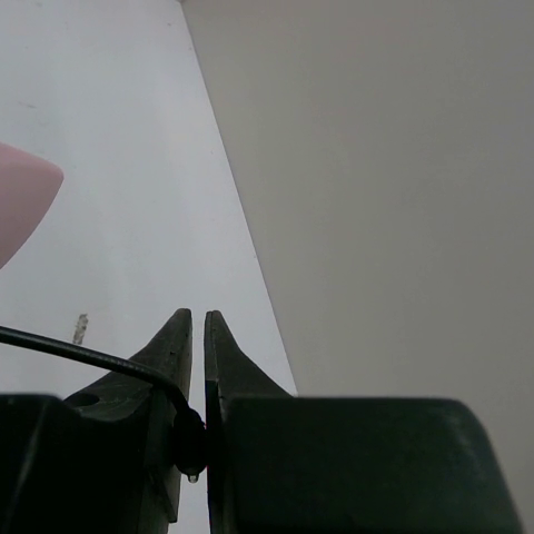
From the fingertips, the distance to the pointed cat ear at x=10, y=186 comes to 0.07 meters.
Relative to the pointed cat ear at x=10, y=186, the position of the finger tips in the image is lower.
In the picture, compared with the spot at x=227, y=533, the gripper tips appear higher.
